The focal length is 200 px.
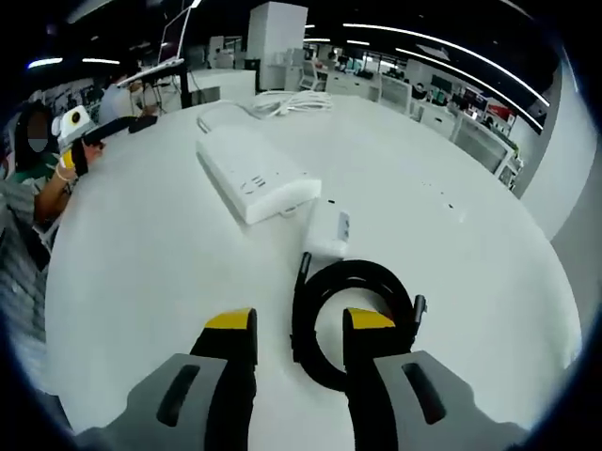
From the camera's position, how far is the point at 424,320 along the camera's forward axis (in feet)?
0.450

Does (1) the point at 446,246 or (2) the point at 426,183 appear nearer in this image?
(1) the point at 446,246

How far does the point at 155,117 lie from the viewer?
405mm

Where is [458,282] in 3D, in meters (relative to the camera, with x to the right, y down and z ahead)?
(0.180, 0.065, 0.166)

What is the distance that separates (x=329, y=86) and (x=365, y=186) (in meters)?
2.919

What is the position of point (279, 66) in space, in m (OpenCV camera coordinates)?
(-0.446, -3.528, 3.357)

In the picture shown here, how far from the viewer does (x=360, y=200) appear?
23.6 centimetres

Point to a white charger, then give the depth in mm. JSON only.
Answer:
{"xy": [328, 231], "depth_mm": 146}

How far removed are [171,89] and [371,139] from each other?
1.892 meters

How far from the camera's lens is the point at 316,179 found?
0.207 metres

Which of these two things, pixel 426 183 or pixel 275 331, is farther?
pixel 426 183

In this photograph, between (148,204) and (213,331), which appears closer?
(213,331)

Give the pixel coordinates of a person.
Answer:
[28,178]

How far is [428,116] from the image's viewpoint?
5.043 feet

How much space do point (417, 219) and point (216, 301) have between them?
0.793ft

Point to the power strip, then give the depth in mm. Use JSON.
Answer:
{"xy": [253, 174], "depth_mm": 199}

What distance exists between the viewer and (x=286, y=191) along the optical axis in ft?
0.620

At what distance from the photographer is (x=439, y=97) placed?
2874mm

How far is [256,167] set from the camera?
0.207 m

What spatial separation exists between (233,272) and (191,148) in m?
0.261
